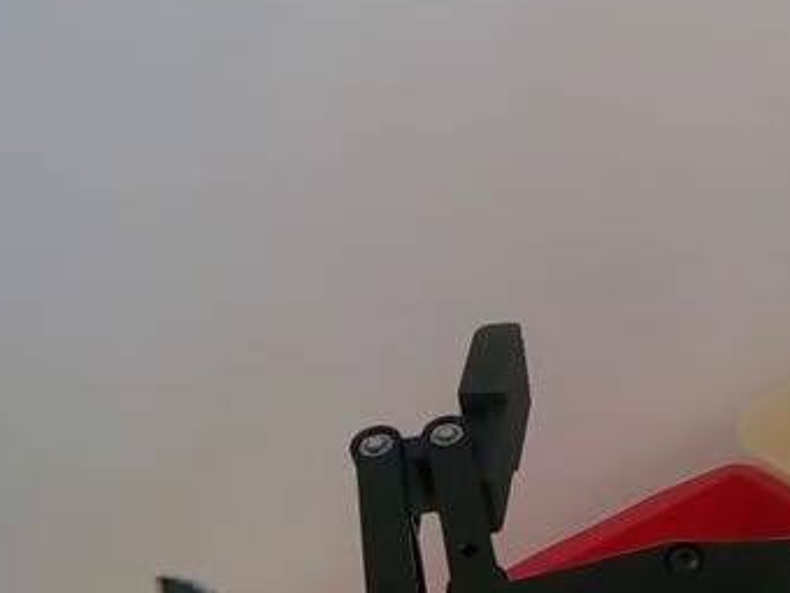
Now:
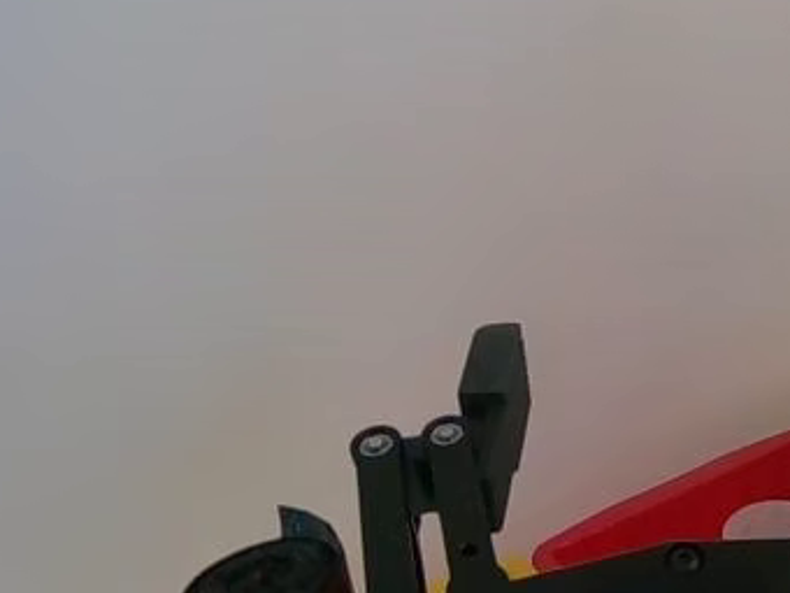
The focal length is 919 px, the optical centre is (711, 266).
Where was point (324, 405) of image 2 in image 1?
[222, 455]
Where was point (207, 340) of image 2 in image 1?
[87, 388]
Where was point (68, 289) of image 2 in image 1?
out of view
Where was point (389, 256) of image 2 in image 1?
[294, 292]
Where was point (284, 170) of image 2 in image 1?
[174, 202]
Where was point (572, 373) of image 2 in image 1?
hidden
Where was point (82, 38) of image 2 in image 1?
out of view
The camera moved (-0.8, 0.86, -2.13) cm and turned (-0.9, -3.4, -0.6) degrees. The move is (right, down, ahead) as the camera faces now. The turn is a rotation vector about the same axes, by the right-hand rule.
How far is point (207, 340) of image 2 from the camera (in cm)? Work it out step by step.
Match in image 1: (87, 388)
Lens distortion: too large to triangulate
Depth by eye ≈ 40.2 cm
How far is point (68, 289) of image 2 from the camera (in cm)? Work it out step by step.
Match in image 1: out of view, so can't triangulate
Depth by eye ≈ 36.6 cm
